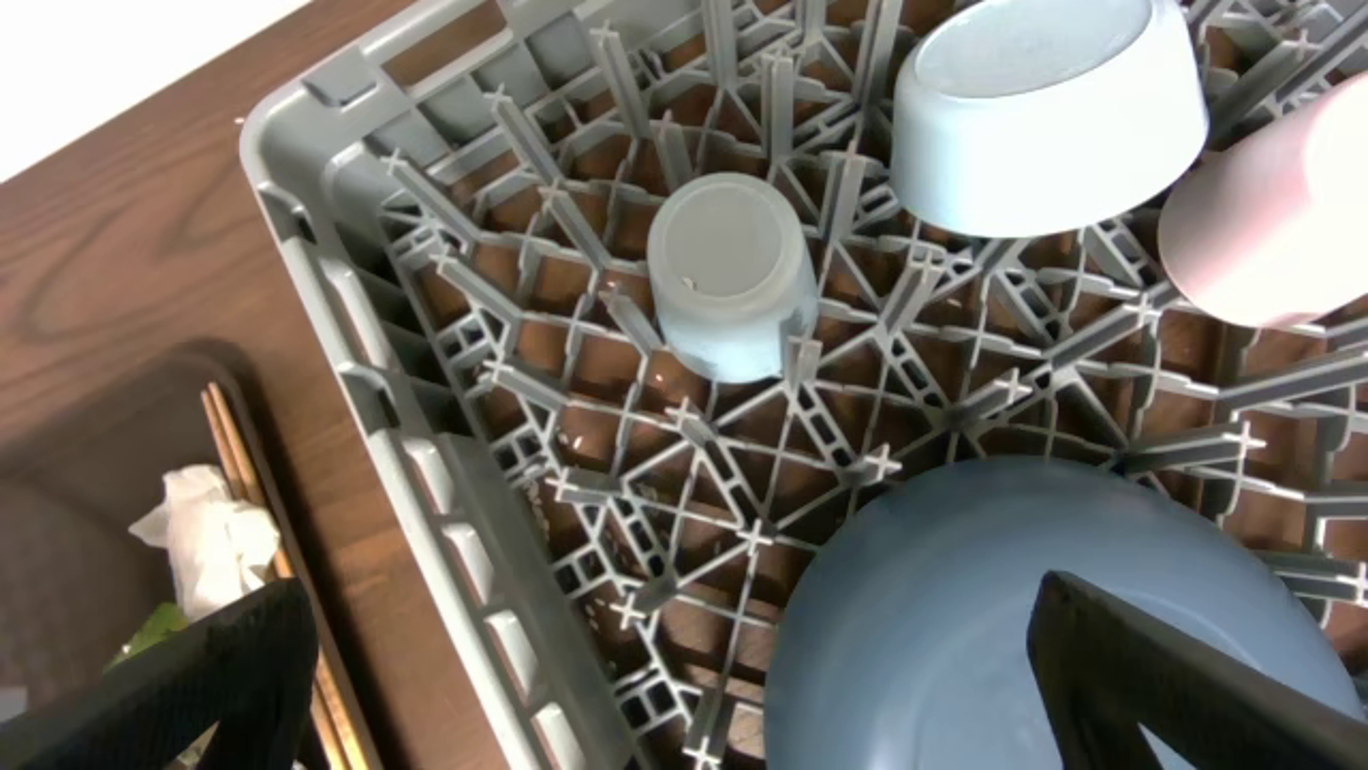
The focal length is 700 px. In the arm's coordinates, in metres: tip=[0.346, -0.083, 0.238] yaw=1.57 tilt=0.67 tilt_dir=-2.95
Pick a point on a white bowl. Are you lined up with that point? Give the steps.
White bowl: at (1048, 99)
Spot straight below the gripper: (753, 573)
Error right in the image ≈ 0.106 m
Error up in the image ≈ 0.159 m
Image right, in the arm's axes = (cos(yaw), sin(yaw)) = (cos(1.57), sin(1.57)) = (0.001, 1.000)
Image up, in the arm's axes = (-sin(yaw), cos(yaw)) = (-1.000, 0.001)
Move = error right × image right + error up × image up = 0.106 × (0.001, 1.000) + 0.159 × (-1.000, 0.001) = (-0.159, 0.106) m
Goal = tip + move = (0.346, -0.083) + (-0.159, 0.106) = (0.187, 0.023) m
Distance to move = √((-0.159)² + 0.106²) = 0.191 m
Lined up (within 0.02 m)? 0.191 ≥ 0.02, so no
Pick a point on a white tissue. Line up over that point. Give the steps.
White tissue: at (216, 533)
Spot straight below the gripper: (753, 573)
Error right in the image ≈ -0.277 m
Error up in the image ≈ 0.015 m
Image right, in the arm's axes = (cos(yaw), sin(yaw)) = (cos(1.57), sin(1.57)) = (0.001, 1.000)
Image up, in the arm's axes = (-sin(yaw), cos(yaw)) = (-1.000, 0.001)
Move = error right × image right + error up × image up = -0.277 × (0.001, 1.000) + 0.015 × (-1.000, 0.001) = (-0.015, -0.277) m
Goal = tip + move = (0.346, -0.083) + (-0.015, -0.277) = (0.331, -0.360) m
Distance to move = √((-0.015)² + (-0.277)²) = 0.277 m
Lined up before moving (within 0.02 m)? 0.277 ≥ 0.02, so no
